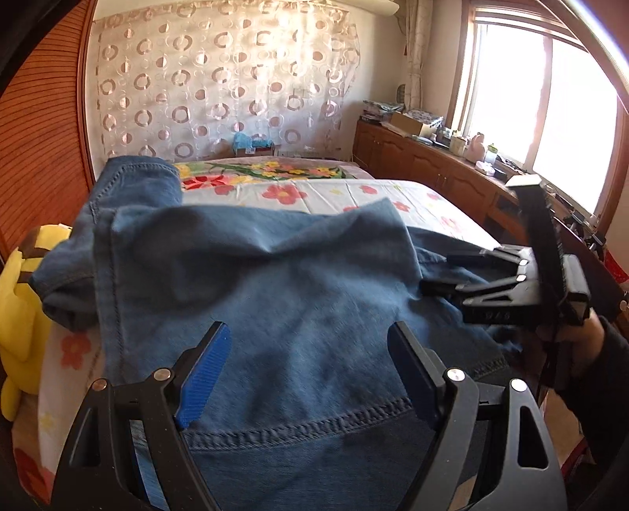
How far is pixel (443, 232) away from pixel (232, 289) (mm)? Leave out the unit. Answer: 330
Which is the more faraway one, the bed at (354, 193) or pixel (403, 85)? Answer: pixel (403, 85)
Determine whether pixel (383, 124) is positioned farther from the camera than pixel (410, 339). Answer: yes
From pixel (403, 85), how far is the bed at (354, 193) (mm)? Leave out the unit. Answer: 2086
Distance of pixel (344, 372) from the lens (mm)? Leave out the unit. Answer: 137
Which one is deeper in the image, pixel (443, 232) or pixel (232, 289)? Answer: pixel (443, 232)
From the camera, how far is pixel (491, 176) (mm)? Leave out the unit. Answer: 1098
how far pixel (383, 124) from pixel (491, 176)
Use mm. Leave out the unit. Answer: 978
